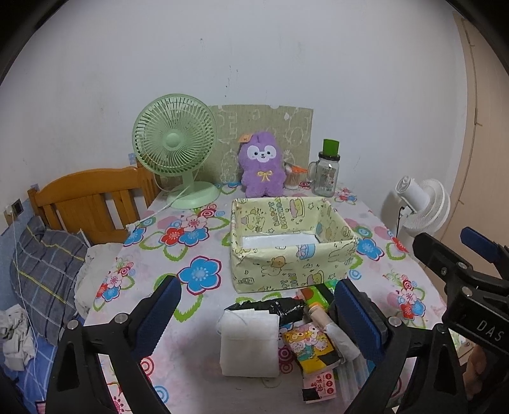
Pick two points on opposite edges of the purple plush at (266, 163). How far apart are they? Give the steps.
Physical span ≈ 12.8 cm
Edge pixels: (241, 167), (282, 162)
Apparent span = √((282 - 241)² + (167 - 162)²) = 41 px
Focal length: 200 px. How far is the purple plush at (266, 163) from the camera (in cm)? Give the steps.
Depth = focal length × physical span / apparent span = 200 × 12.8 / 41 = 62.4 cm
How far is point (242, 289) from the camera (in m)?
0.301
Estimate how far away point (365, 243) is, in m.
0.417
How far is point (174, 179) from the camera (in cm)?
67.9
